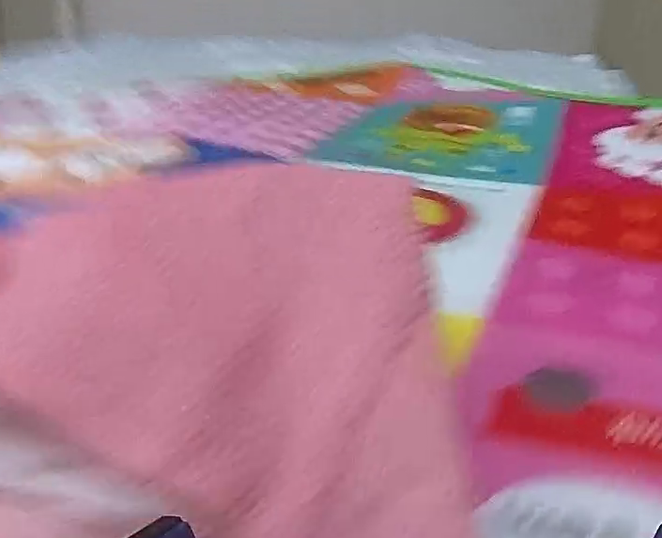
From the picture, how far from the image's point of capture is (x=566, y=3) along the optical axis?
6.410 feet

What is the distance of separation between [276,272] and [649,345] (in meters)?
0.18

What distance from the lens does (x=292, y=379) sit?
0.19 meters

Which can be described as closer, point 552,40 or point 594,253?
point 594,253

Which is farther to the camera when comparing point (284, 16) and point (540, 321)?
point (284, 16)

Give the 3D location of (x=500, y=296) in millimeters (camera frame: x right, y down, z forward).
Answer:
(82, 13, 332)

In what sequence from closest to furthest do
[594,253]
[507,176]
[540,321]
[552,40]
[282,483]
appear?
[282,483] < [540,321] < [594,253] < [507,176] < [552,40]

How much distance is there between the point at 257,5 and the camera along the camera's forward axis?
2.10 m

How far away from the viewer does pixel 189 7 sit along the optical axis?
211.8 centimetres

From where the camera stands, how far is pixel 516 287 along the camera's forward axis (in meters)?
0.34

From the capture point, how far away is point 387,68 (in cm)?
80.1

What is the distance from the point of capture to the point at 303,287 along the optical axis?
0.703 ft

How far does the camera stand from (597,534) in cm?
19.4

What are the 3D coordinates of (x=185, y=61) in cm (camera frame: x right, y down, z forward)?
(-21.5, -30.2, 97.3)

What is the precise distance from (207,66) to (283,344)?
0.80 m

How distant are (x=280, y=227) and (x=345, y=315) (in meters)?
0.04

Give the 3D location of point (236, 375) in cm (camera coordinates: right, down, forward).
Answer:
(-2.6, 2.8, 18.5)

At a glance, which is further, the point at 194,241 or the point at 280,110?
the point at 280,110

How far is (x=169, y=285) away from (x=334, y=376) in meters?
0.06

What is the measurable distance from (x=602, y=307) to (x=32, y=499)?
10.54 inches

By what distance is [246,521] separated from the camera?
0.16 m

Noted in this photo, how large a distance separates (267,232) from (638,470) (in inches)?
5.97

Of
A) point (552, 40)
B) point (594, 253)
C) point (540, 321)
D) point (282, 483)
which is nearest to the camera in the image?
point (282, 483)
